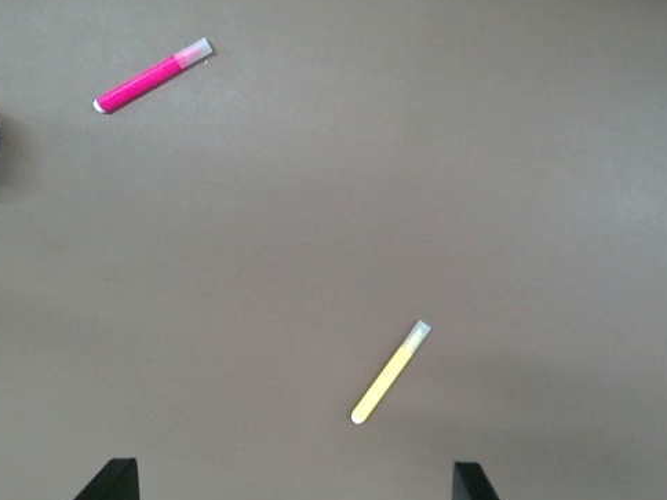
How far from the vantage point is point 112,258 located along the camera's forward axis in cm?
57.6

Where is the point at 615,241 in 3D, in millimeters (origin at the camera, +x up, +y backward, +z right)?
(8, -549, 292)

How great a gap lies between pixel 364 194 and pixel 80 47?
1.076 ft

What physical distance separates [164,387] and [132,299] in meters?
0.104

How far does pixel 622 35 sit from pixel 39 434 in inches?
29.75

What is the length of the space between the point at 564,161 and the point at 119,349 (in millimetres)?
514

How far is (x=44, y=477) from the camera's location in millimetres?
604

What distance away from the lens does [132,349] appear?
22.99 inches

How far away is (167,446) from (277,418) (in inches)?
5.20

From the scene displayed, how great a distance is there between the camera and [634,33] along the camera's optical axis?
1.740 feet

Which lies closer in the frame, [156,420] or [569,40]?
[569,40]

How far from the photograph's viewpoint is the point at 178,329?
1.901 ft

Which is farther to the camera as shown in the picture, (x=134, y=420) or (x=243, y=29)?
(x=134, y=420)

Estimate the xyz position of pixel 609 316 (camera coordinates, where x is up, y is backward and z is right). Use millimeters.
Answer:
(-70, -556, 292)

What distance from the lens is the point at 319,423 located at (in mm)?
582

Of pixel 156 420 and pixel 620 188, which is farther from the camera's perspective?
pixel 156 420

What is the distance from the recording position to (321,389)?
578 mm

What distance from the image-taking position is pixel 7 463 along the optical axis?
604 millimetres

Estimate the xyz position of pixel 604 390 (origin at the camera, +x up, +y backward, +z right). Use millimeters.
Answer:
(-152, -564, 293)

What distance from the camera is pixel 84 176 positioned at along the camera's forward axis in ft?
1.865

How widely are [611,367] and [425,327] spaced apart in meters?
0.205
